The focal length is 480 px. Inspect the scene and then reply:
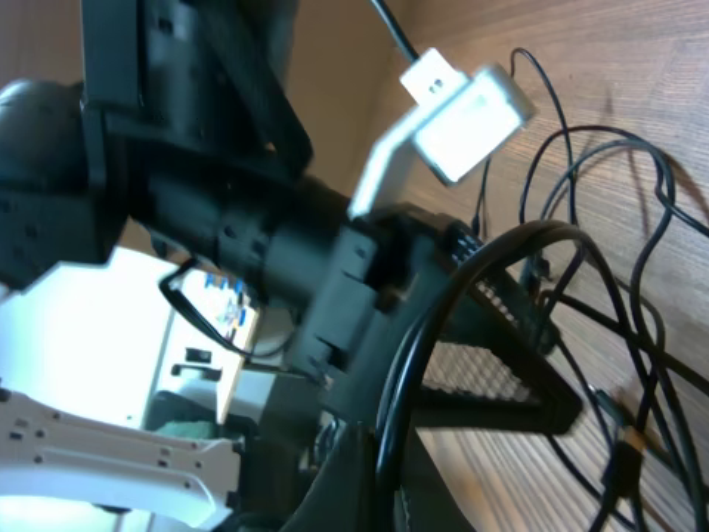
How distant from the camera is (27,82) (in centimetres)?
21.6

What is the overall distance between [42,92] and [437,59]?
0.551 feet

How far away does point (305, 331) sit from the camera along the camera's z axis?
170mm

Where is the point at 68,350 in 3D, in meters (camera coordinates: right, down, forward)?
(-1.482, 0.442, 2.567)

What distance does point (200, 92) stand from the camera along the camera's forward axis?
17.7 cm

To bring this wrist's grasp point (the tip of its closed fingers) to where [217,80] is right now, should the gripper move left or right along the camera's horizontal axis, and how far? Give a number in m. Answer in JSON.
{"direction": "left", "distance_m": 0.055}

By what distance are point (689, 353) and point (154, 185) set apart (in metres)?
0.272

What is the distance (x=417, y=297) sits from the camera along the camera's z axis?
0.153 m

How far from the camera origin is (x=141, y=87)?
0.182 meters

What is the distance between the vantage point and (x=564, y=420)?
0.159 m

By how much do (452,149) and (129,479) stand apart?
0.356 m

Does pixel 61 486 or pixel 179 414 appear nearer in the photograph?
pixel 61 486

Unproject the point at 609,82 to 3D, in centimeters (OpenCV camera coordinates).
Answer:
(18.6, -13.4, 33.6)

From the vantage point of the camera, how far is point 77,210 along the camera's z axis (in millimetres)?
193

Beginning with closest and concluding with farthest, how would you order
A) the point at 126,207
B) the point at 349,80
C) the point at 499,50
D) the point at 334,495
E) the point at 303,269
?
the point at 334,495, the point at 303,269, the point at 126,207, the point at 499,50, the point at 349,80

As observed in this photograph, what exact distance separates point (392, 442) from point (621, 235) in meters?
0.278

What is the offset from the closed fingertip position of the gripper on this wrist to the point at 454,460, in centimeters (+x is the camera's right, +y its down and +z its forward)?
(8.0, 13.0, 30.7)

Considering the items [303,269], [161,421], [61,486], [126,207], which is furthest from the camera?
[161,421]

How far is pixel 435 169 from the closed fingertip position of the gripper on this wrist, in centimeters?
11.4

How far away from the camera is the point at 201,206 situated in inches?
7.94

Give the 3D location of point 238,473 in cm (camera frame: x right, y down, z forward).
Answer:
(-10.1, 18.2, 42.5)

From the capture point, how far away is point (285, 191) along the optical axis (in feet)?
0.657

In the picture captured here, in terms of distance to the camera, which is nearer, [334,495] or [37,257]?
[334,495]

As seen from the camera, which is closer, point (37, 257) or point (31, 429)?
point (37, 257)

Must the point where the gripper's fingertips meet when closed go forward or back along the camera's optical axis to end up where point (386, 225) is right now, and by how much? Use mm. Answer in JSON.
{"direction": "forward", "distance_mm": 82}

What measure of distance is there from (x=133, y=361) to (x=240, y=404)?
0.630 m

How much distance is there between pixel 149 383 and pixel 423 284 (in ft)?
9.433
